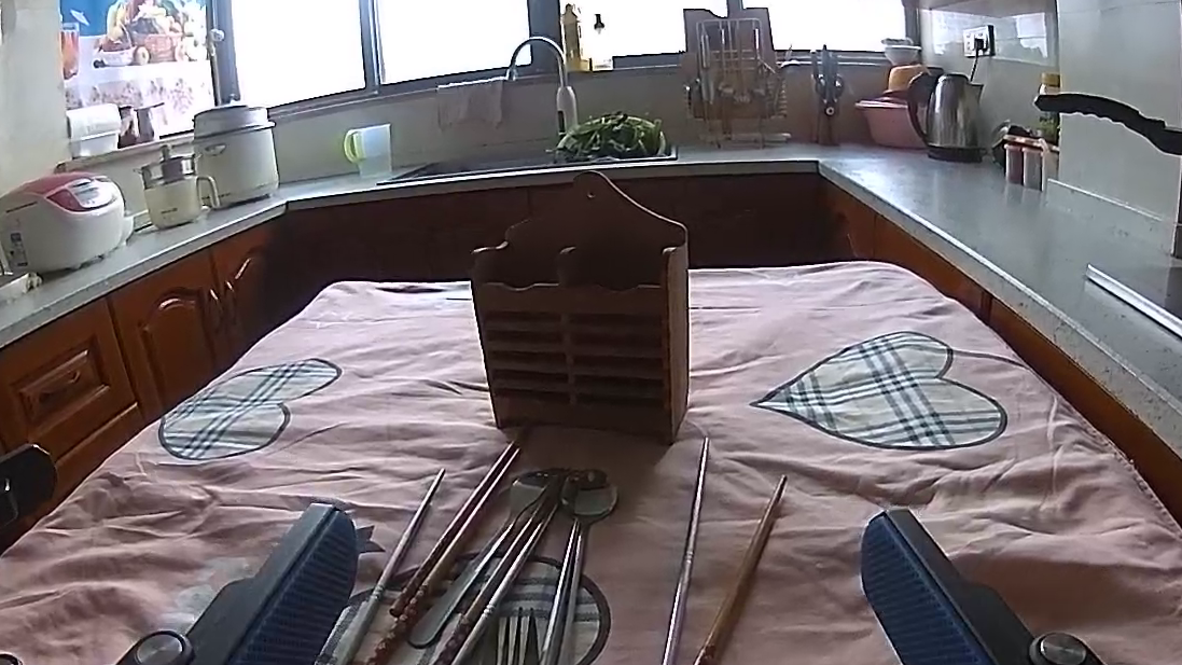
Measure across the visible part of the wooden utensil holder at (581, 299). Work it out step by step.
Physical size ~ 18.9 cm
Edges: (577, 176), (582, 427)
Size in pixels = sqrt((582 - 577)**2 + (427 - 176)**2) = 251 px
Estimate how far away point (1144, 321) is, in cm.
44.9
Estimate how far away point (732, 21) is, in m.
1.793
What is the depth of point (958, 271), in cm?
74.2
